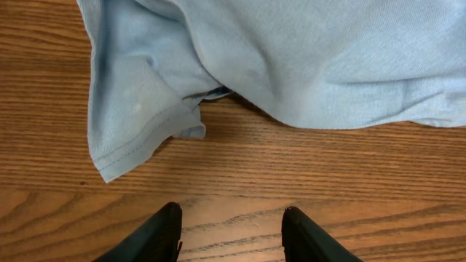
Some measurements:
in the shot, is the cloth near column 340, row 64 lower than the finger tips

no

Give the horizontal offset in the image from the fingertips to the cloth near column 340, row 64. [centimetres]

6.5 right

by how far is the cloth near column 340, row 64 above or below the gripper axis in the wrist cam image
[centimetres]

4.6 up

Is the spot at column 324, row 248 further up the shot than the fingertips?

no

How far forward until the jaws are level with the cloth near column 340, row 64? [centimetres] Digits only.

7.5

